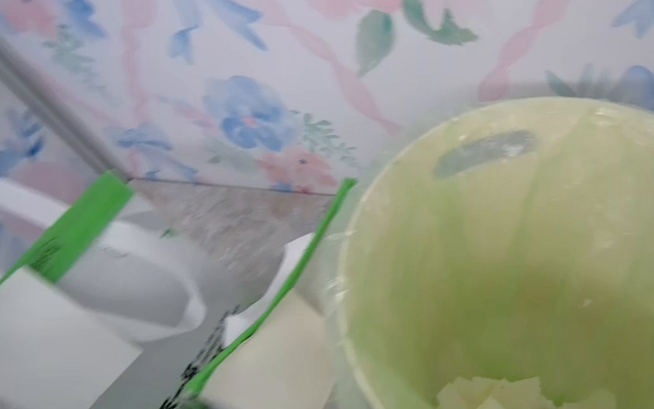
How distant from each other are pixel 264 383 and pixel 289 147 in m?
0.42

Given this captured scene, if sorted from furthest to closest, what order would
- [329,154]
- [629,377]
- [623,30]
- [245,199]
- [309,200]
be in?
[245,199] > [309,200] > [329,154] > [623,30] > [629,377]

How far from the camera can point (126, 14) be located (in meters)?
0.61

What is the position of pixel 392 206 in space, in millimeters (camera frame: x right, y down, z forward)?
(51, 2, 322)

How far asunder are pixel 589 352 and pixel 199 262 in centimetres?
43.2

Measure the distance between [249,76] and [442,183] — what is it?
0.37 metres

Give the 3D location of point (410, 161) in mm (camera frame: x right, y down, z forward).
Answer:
(65, -30, 324)

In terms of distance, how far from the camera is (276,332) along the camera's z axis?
33.9 cm

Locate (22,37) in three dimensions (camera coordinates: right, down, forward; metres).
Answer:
(-0.432, -0.224, 0.720)

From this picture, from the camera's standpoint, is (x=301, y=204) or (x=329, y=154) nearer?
(x=329, y=154)

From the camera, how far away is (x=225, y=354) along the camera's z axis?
30.9 cm

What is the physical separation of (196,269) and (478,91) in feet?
1.26

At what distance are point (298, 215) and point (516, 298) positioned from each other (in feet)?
1.36

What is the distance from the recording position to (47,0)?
64.3 centimetres

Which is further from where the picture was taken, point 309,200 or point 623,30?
point 309,200

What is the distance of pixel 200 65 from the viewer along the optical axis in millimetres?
634

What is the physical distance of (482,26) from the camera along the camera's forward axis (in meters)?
0.44

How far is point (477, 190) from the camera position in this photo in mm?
347

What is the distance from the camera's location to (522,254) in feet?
1.20

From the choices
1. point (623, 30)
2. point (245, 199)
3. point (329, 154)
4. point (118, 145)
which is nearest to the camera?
point (623, 30)

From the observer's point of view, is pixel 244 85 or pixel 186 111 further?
pixel 186 111

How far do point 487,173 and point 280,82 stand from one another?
1.155 ft

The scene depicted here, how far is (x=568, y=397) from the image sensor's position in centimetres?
39.8
